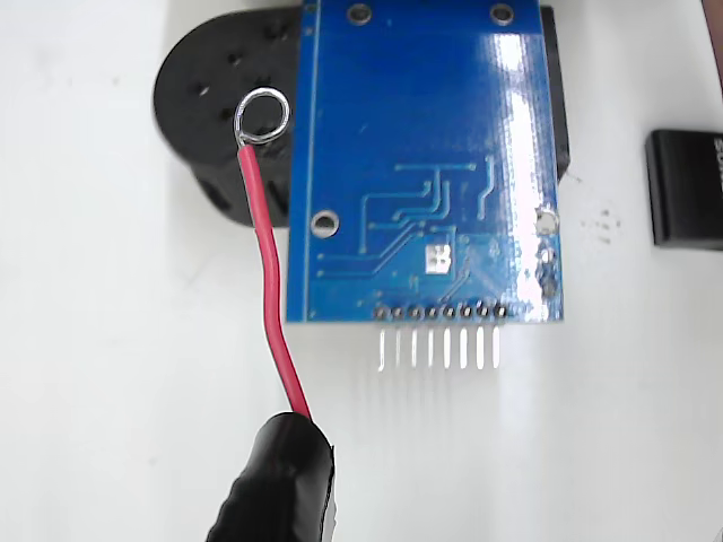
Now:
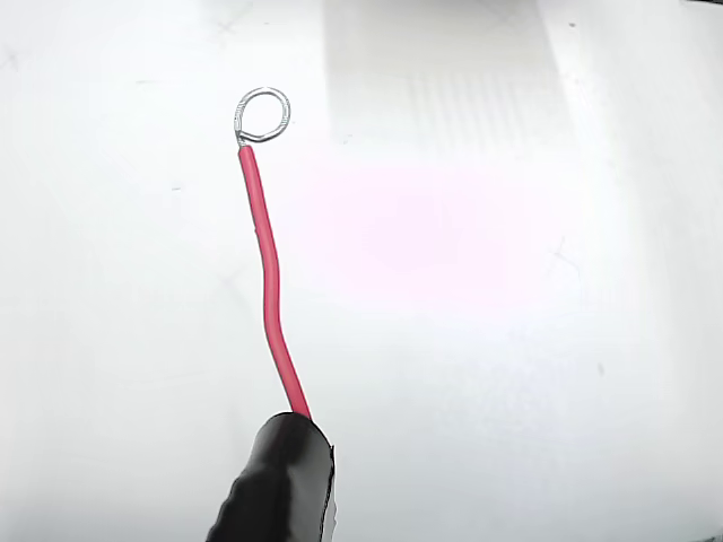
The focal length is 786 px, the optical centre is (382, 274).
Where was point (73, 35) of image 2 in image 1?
[46, 269]
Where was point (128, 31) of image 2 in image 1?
[95, 274]
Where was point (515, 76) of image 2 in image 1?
[452, 366]
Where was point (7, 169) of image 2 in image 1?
[10, 415]
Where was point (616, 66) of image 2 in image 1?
[556, 348]
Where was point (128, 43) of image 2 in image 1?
[96, 291]
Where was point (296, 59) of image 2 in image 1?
[249, 335]
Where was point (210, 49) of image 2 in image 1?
[171, 312]
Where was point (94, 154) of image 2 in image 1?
[81, 416]
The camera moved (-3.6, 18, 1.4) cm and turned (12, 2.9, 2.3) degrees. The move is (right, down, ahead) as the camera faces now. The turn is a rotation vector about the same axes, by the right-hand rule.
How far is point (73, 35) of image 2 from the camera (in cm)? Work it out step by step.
In image 1: (46, 269)
Lens distortion: too large to triangulate
Depth by eye ≈ 30.5 cm
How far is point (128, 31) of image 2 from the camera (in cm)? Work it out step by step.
In image 1: (95, 274)
Lens distortion: too large to triangulate
Depth by eye ≈ 30.4 cm
